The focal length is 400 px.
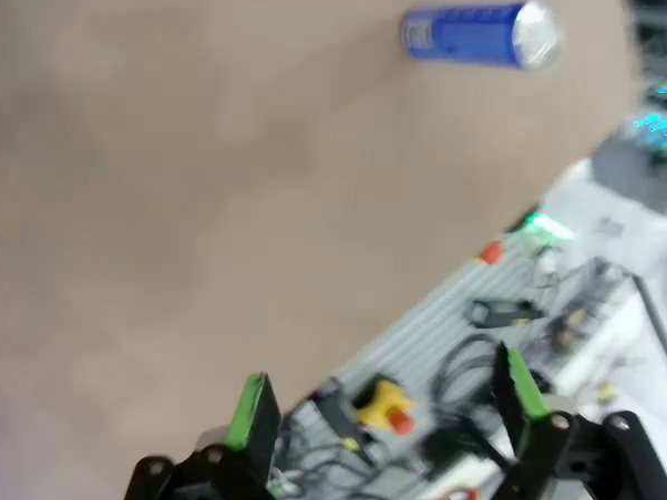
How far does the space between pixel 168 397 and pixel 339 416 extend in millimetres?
343

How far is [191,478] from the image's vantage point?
0.291 ft

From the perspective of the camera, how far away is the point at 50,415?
307 millimetres

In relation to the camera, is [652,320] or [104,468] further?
[652,320]

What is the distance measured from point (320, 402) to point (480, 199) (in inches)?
15.69

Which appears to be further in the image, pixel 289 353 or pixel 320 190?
pixel 289 353

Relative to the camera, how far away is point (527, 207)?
18.75 inches

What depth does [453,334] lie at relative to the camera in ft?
2.39

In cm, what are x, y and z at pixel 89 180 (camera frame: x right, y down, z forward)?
(-18.1, -5.4, 25.7)

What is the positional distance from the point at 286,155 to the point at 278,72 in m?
0.07

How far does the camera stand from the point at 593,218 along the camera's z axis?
0.57m

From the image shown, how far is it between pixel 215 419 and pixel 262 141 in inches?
11.53

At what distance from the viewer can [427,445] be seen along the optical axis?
87.0cm

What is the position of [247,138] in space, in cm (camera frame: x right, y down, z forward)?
(-6.7, -8.7, 30.0)

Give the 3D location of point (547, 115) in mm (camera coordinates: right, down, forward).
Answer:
(264, -172, 432)

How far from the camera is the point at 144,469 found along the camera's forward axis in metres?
0.09

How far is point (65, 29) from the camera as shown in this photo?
0.20m

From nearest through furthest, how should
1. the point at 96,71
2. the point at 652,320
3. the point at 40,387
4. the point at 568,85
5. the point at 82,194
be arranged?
1. the point at 96,71
2. the point at 82,194
3. the point at 40,387
4. the point at 568,85
5. the point at 652,320

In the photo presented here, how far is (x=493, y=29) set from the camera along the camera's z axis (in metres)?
0.22

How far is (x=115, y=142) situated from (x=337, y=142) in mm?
179

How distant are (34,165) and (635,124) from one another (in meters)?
3.09

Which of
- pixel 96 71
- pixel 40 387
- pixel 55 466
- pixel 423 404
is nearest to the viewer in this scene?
pixel 96 71

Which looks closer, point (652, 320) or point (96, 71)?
point (96, 71)
